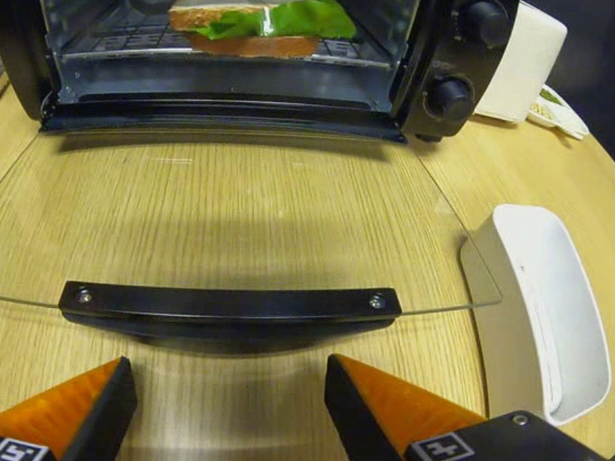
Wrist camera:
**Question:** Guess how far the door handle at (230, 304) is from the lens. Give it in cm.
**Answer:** 12.1 centimeters.

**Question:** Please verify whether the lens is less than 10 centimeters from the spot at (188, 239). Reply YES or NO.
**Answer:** NO.

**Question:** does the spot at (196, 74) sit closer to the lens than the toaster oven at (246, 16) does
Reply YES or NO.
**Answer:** NO.

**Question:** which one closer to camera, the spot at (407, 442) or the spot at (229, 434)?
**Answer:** The spot at (407, 442).

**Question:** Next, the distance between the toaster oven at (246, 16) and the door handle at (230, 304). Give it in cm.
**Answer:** 16.9 centimeters.

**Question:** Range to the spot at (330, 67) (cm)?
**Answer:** 24.8 centimeters.

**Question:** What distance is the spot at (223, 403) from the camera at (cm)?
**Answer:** 14.4 centimeters.

